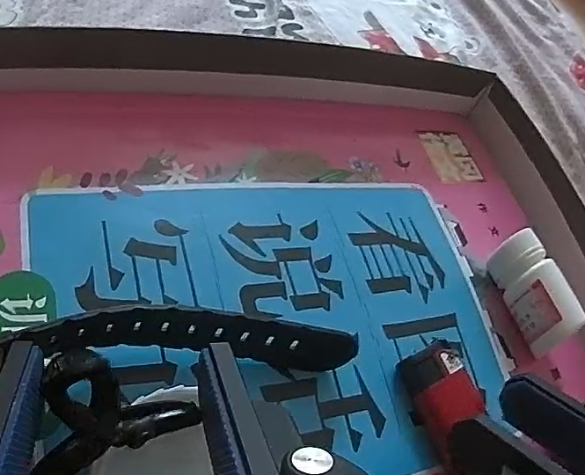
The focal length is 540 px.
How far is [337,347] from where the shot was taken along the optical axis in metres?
0.162

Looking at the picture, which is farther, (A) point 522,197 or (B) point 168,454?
(A) point 522,197

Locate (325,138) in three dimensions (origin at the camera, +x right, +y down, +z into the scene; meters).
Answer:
(0.015, -0.041, 0.230)

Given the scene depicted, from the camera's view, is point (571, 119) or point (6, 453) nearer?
point (6, 453)

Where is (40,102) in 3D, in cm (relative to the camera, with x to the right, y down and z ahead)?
(-9.1, -5.1, 18.0)

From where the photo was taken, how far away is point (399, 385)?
175 mm

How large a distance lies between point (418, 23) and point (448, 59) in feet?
0.122

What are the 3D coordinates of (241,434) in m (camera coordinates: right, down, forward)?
(-0.007, 0.034, 0.090)

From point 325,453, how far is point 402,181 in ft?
0.542

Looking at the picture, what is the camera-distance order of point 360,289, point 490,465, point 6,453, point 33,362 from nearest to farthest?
point 6,453, point 33,362, point 490,465, point 360,289

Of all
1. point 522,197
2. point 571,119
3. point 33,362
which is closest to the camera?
point 33,362

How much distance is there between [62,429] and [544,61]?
1.511 feet

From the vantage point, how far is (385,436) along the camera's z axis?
0.534 ft

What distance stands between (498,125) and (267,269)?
0.166 meters

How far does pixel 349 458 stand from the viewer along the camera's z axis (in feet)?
0.504

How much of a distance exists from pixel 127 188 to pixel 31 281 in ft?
0.158

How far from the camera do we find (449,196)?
24.2cm

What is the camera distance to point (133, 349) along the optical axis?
14.6 centimetres

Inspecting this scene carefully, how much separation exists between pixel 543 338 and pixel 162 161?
0.526ft

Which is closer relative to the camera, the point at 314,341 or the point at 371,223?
the point at 314,341

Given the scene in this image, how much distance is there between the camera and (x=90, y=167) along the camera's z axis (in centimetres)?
17.5

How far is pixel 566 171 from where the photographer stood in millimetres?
331

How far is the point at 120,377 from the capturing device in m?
0.140
